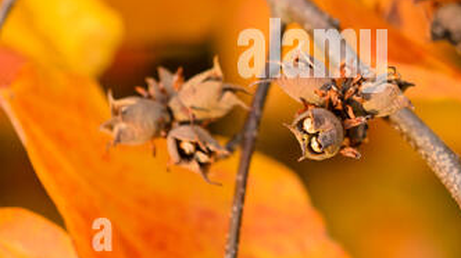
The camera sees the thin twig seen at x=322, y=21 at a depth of 215 millimetres.
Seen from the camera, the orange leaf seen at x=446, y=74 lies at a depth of 243 millimetres.
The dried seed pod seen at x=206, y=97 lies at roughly 216 millimetres from the camera.
